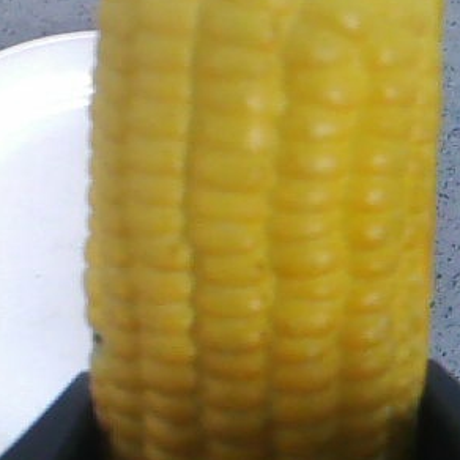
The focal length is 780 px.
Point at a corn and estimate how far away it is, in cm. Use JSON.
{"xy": [267, 109], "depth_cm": 8.7}
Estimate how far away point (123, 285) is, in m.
0.094
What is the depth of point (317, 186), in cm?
8.8
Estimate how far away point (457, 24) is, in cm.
36.2
